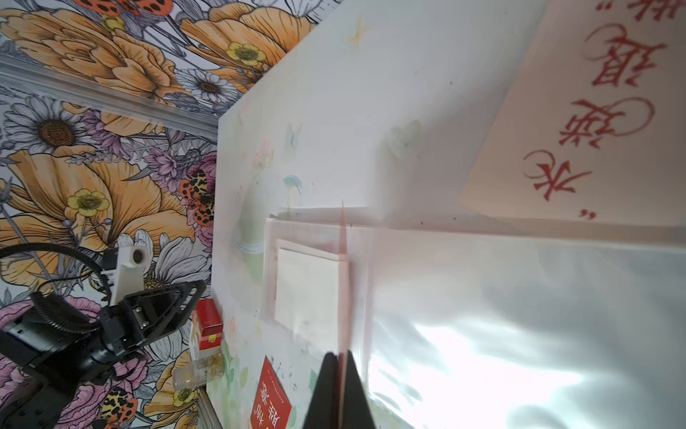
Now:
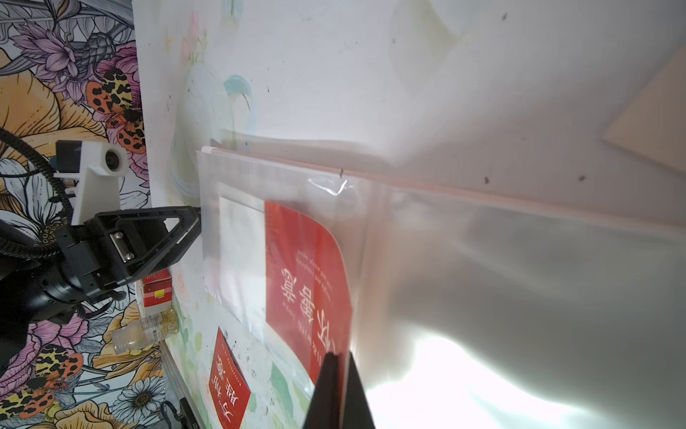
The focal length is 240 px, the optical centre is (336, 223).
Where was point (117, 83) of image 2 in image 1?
[199, 178]
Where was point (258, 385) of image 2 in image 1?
[298, 397]
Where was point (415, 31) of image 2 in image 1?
[385, 159]
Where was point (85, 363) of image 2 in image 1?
[138, 409]
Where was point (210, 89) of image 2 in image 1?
[273, 182]
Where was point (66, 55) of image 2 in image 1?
[172, 164]
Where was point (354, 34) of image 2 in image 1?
[358, 159]
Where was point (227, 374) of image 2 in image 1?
[271, 397]
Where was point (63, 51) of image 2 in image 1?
[170, 162]
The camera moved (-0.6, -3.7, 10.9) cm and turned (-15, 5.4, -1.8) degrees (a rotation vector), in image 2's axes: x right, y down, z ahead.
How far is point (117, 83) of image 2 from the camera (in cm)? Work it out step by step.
Same point in image 1: (199, 178)
Lens distortion: small, but non-square pixels can throw off triangulation
Depth: about 49.1 cm
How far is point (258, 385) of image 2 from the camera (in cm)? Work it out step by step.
Same point in image 1: (298, 397)
Lens distortion: small, but non-square pixels can throw off triangulation
Depth: about 26.1 cm
